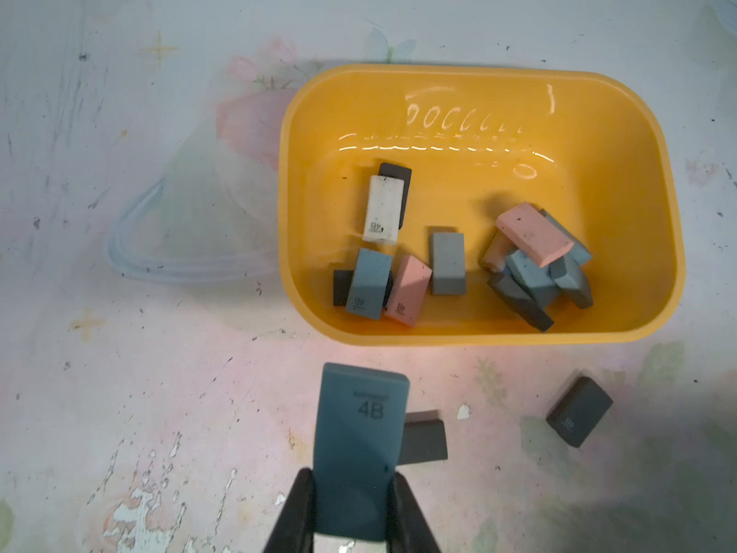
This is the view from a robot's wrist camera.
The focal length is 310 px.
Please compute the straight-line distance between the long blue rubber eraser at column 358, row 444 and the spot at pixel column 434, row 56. Just about 303 mm.
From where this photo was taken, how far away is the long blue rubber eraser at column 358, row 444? Approximately 81 mm.
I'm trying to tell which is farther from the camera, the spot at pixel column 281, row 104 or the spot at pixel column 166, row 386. The spot at pixel column 281, row 104, I'd say.
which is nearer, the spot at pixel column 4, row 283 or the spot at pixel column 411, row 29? The spot at pixel column 4, row 283, it seems.
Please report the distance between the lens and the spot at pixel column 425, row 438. Approximately 219 mm.
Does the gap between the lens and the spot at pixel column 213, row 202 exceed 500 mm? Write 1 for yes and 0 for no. 0
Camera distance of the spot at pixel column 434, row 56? Looks like 282 mm.
